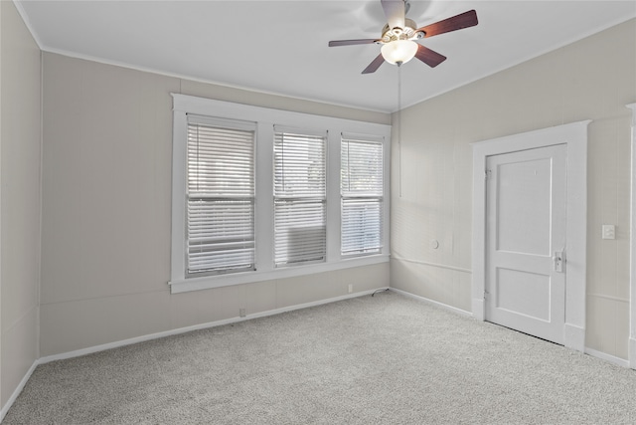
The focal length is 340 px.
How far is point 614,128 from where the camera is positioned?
2.88m

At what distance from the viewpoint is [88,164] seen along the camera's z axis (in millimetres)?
3236

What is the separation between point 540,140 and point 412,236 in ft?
6.71

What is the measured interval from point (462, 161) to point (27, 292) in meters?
4.58

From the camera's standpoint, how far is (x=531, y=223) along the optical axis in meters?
3.52

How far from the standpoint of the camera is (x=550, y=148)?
10.9ft

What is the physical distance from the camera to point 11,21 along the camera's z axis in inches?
92.9

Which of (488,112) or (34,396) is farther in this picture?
(488,112)

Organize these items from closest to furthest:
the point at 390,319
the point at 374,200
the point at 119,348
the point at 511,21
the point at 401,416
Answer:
1. the point at 401,416
2. the point at 511,21
3. the point at 119,348
4. the point at 390,319
5. the point at 374,200

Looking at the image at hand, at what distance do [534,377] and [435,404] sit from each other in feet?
3.19

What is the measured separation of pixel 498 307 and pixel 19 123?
480cm

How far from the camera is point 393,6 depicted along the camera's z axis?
7.13 ft

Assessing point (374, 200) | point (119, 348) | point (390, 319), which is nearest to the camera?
point (119, 348)

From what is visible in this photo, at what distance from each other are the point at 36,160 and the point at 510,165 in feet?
15.1

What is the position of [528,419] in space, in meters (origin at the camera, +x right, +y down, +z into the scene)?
(1.36, 1.34, 2.19)

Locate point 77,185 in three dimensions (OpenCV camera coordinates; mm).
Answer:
(-2266, -252, 3182)

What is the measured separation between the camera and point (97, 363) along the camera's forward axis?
3.01 metres

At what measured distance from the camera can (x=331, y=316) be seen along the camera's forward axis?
166 inches

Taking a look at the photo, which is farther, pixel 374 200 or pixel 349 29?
pixel 374 200

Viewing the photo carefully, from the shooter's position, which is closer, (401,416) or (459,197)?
(401,416)

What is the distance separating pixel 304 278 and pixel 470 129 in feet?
9.22

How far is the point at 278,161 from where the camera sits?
14.2 ft

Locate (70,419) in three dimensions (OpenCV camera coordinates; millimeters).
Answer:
(-1639, 1366, 2236)
